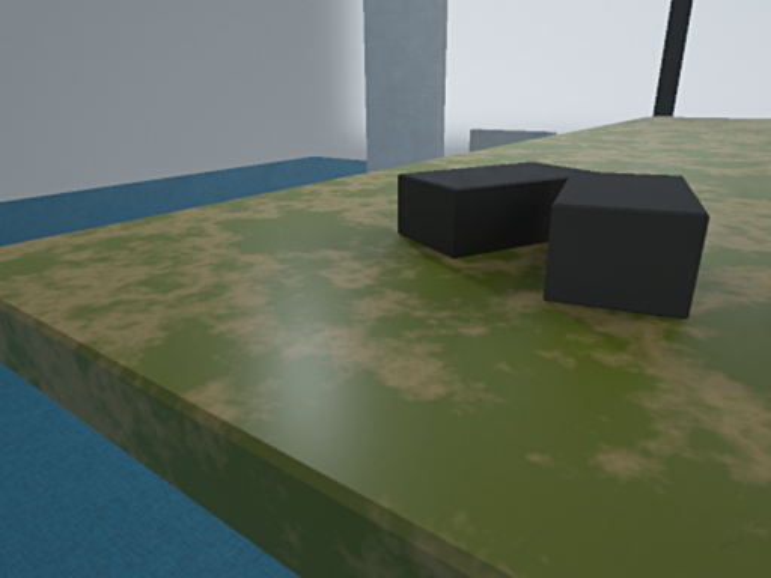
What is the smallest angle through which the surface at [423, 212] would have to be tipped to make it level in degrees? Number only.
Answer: 90
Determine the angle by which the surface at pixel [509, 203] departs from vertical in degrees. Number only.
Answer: 0
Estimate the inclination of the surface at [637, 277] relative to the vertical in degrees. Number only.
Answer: 0
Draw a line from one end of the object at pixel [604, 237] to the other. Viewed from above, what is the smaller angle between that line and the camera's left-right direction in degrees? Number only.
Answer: 67
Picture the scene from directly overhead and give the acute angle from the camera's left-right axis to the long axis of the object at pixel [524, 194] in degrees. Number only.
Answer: 28
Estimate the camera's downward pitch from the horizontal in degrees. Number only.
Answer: 21
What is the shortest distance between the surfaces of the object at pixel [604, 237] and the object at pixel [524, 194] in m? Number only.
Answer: 0.005
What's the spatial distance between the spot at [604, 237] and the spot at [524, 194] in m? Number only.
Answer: 0.068
